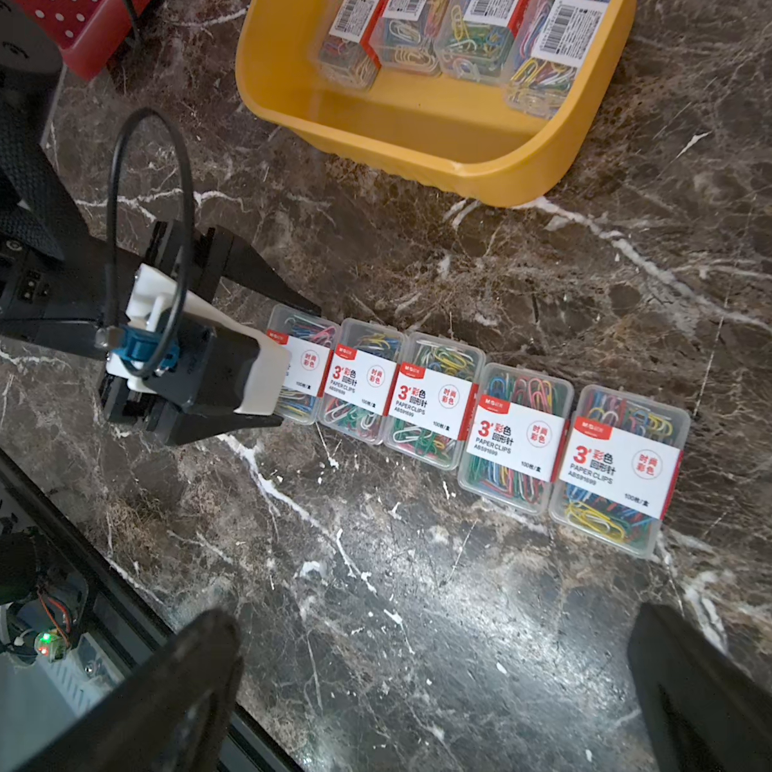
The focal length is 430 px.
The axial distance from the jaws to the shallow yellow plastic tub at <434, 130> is 277 mm.
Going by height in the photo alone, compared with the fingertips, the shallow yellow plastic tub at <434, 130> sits higher.
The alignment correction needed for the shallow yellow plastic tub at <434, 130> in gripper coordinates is 3 mm to the left and 101 mm up.
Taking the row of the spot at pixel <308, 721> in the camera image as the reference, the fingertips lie above it.
